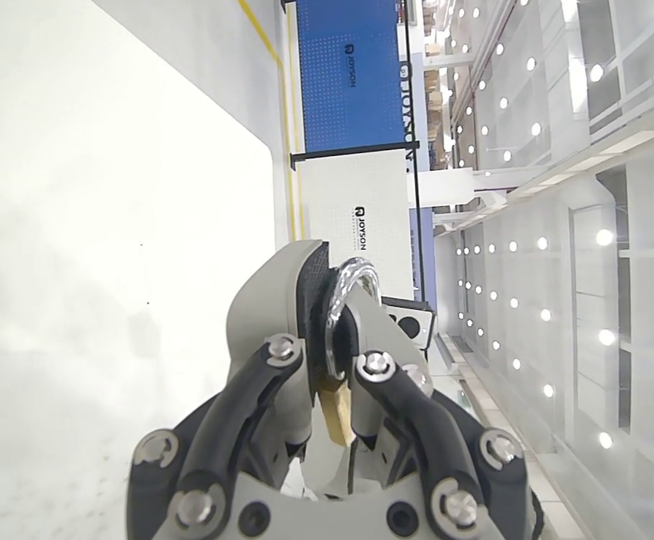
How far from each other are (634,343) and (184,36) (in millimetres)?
7686

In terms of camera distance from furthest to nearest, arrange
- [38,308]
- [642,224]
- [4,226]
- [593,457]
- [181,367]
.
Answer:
[593,457] → [642,224] → [181,367] → [38,308] → [4,226]

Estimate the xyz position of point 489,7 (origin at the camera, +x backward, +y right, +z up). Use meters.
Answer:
(-6.094, 2.934, 4.747)

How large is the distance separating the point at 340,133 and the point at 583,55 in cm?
523.7

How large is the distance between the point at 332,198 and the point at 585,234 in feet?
19.026

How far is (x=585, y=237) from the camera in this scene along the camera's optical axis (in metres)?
6.453

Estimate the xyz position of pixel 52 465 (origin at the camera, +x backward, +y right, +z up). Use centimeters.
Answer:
(-23.8, -19.5, -13.8)

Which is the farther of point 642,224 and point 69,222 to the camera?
point 642,224

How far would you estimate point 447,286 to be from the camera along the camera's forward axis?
8824 mm

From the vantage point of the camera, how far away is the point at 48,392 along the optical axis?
0.789 ft

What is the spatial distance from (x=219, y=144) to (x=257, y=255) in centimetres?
20.4

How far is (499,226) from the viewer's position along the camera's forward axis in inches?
326.70

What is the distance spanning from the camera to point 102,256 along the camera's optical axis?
0.295 meters

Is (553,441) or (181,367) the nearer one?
(181,367)

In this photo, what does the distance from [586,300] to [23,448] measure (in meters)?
8.210

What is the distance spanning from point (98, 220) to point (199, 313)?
0.599ft

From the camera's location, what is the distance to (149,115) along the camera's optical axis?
0.354m

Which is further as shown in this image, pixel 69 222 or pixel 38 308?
pixel 69 222

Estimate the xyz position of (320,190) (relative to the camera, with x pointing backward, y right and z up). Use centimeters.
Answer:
(-338.1, -6.1, 75.8)

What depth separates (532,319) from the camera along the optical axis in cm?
766.2

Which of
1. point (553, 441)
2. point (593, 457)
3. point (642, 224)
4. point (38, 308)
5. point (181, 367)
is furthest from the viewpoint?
point (553, 441)

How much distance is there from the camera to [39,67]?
239mm

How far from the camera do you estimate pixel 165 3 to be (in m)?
1.499
